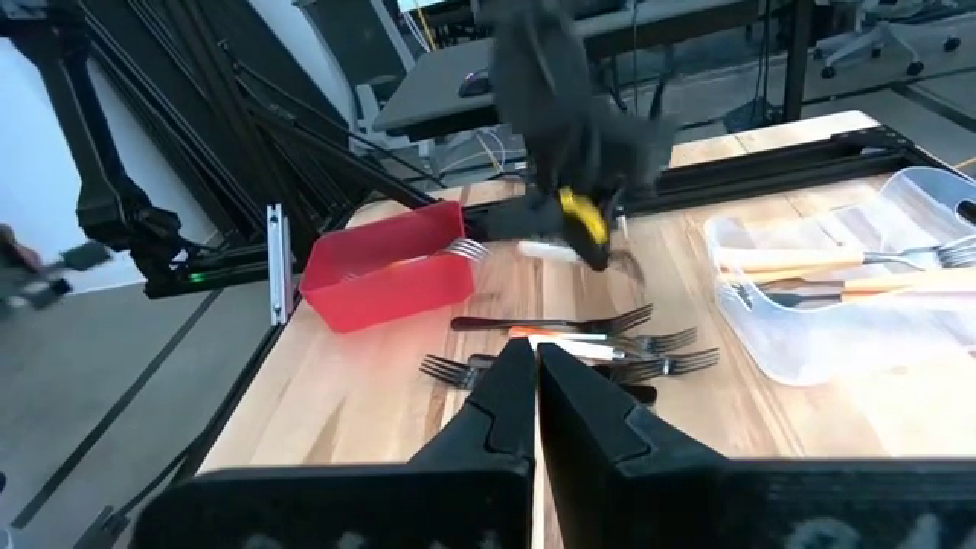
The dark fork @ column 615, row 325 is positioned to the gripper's right.
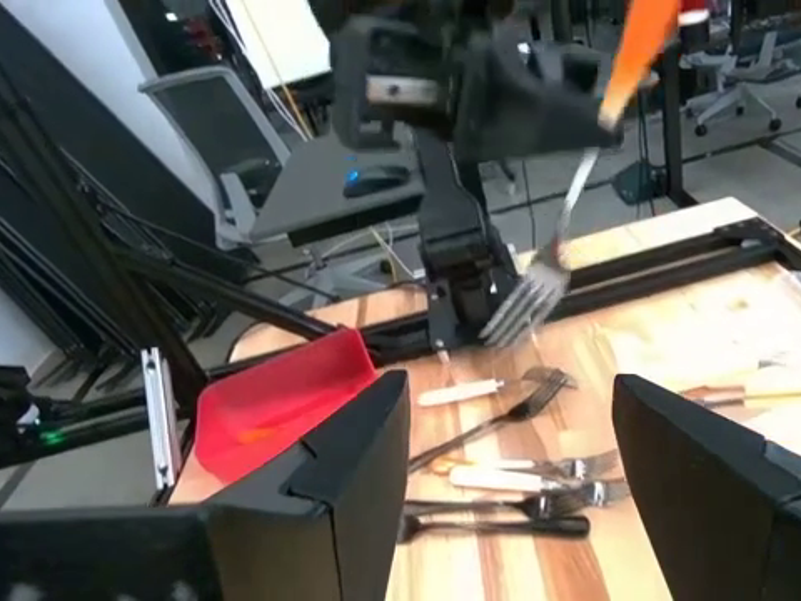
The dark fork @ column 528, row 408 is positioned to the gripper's right.
